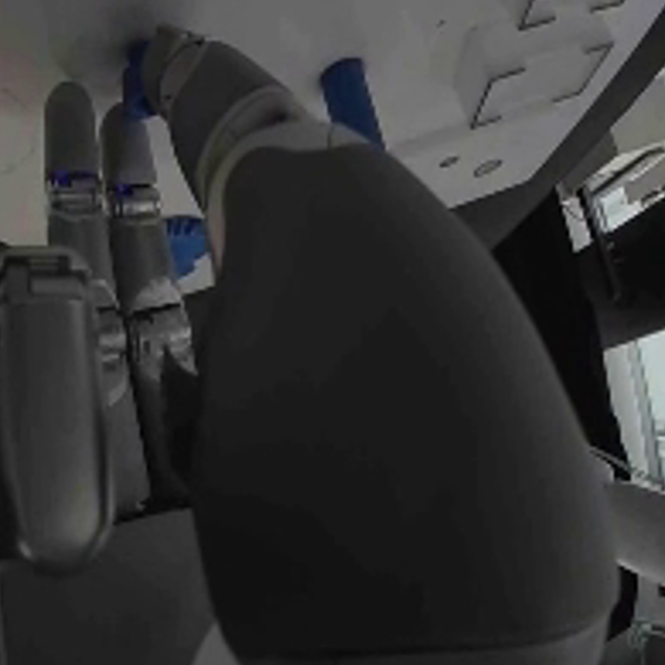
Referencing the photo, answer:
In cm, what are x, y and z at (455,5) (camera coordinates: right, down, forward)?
(5.1, -9.6, 15.5)

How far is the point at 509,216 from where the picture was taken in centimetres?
55.3

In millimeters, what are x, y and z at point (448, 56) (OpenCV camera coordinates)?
(55, -94, 186)

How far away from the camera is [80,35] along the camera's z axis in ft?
0.301

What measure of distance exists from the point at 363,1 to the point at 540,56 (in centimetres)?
9.6

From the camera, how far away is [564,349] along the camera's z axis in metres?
1.557

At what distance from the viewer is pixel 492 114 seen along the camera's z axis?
0.203 m

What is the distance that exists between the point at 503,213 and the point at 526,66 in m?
0.371

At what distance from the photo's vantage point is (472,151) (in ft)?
0.911

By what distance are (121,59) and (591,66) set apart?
203 mm

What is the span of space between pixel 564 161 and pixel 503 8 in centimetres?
30.3

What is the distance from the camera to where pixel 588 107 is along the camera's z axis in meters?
0.295

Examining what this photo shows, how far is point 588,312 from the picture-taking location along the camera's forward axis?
5.109 ft

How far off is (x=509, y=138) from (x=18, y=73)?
0.280 meters

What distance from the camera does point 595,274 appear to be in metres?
1.677

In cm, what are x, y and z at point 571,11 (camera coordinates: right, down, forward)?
(10.1, -9.6, 15.6)

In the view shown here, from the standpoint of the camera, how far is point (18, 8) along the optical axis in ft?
0.248
